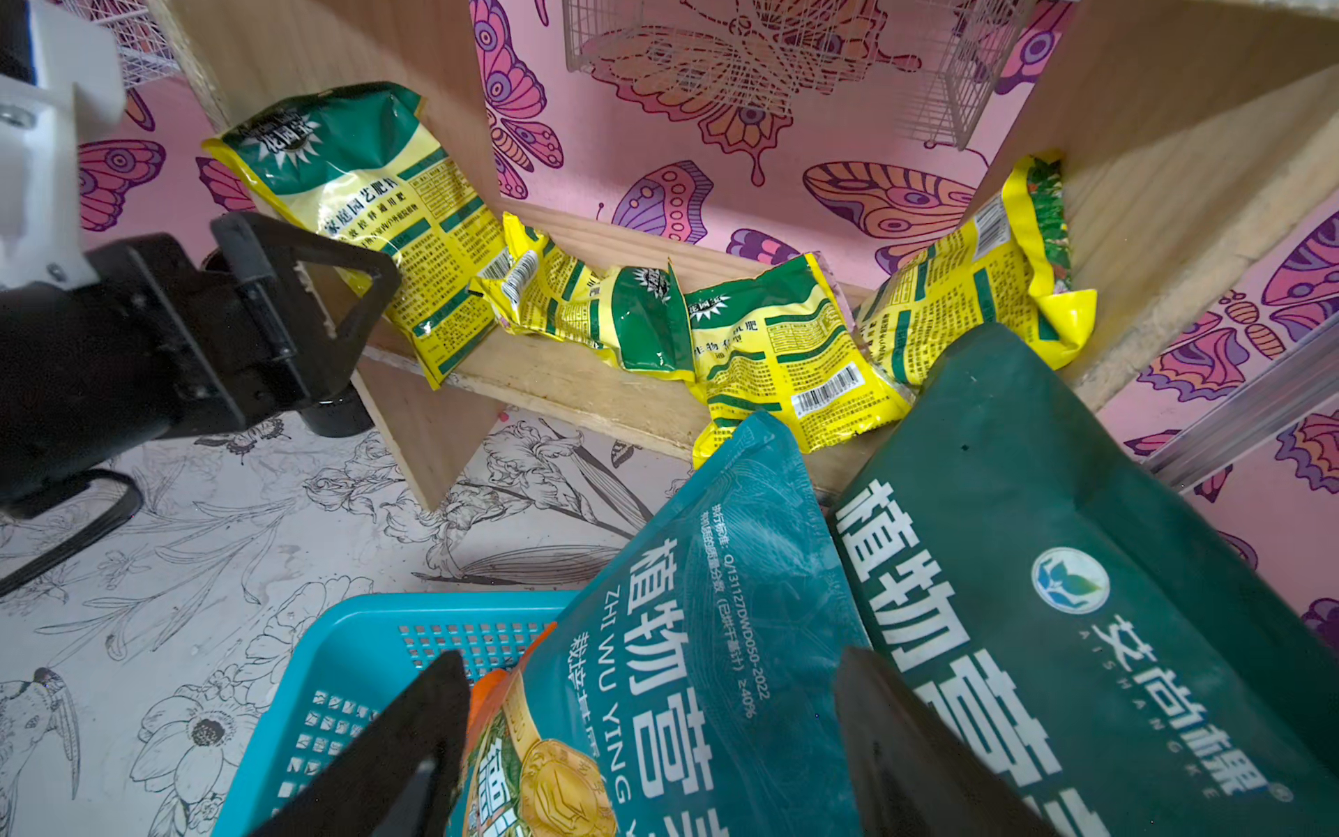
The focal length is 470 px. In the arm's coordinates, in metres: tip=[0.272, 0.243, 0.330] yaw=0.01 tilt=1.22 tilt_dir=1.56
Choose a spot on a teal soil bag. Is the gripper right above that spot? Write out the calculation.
Teal soil bag: pixel (657, 725)
Spot straight below the gripper: (641, 774)
Gap right in the image ≈ 0.006 m
Gap up in the image ≈ 0.014 m
Image right, in the arm's axes = (cos(yaw), sin(yaw)) = (cos(0.01), sin(0.01)) = (1.000, 0.010)
Image up, in the arm's axes = (-sin(yaw), cos(yaw)) = (-0.010, 1.000)
Move = gap right × image right + gap up × image up = 0.006 × (1.000, 0.010) + 0.014 × (-0.010, 1.000) = (0.006, 0.014) m
Goal = tip + move = (0.272, 0.243) + (0.006, 0.014) = (0.278, 0.257) m
Distance to move = √(0.006² + 0.014²) = 0.015 m
Lined up (within 0.02 m)? 0.015 < 0.02, so yes
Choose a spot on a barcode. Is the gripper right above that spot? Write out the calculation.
Barcode: pixel (848, 379)
Spot straight below the gripper: (641, 774)
Gap right in the image ≈ 0.103 m
Gap up in the image ≈ 0.153 m
Image right, in the arm's axes = (cos(yaw), sin(yaw)) = (cos(0.01), sin(0.01)) = (1.000, 0.010)
Image up, in the arm's axes = (-sin(yaw), cos(yaw)) = (-0.010, 1.000)
Move = gap right × image right + gap up × image up = 0.103 × (1.000, 0.010) + 0.153 × (-0.010, 1.000) = (0.101, 0.154) m
Goal = tip + move = (0.272, 0.243) + (0.101, 0.154) = (0.373, 0.397) m
Distance to move = √(0.101² + 0.154²) = 0.184 m
Lined up (within 0.02 m)? 0.184 ≥ 0.02, so no
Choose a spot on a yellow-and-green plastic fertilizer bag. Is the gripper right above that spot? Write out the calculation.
Yellow-and-green plastic fertilizer bag: pixel (341, 158)
Spot straight below the gripper: (641, 774)
Gap right in the image ≈ -0.161 m
Gap up in the image ≈ 0.218 m
Image right, in the arm's axes = (cos(yaw), sin(yaw)) = (cos(0.01), sin(0.01)) = (1.000, 0.010)
Image up, in the arm's axes = (-sin(yaw), cos(yaw)) = (-0.010, 1.000)
Move = gap right × image right + gap up × image up = -0.161 × (1.000, 0.010) + 0.218 × (-0.010, 1.000) = (-0.163, 0.216) m
Goal = tip + move = (0.272, 0.243) + (-0.163, 0.216) = (0.109, 0.459) m
Distance to move = √((-0.163)² + 0.216²) = 0.271 m
Lined up (within 0.02 m)? 0.271 ≥ 0.02, so no
